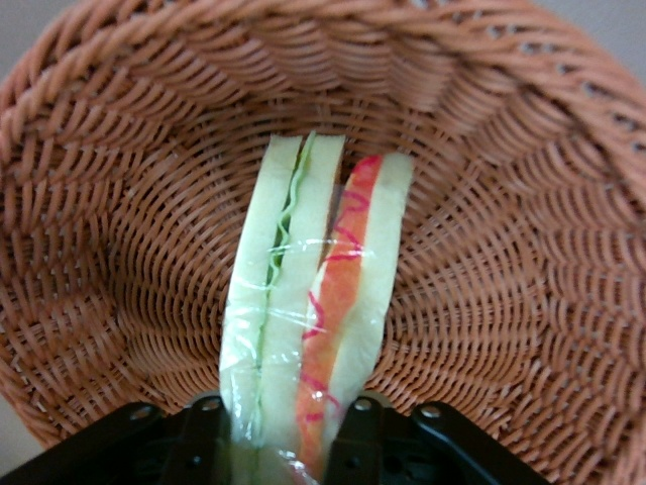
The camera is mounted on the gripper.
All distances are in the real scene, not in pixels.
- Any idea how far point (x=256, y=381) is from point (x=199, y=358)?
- 11.0 cm.
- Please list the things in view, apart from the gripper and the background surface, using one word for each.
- Basket, sandwich, wrapper.
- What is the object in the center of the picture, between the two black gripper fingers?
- It is a sandwich in clear plastic wrapping.
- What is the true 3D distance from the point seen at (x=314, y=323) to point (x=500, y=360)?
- 12.3 cm.
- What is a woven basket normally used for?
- Holding or carrying items.
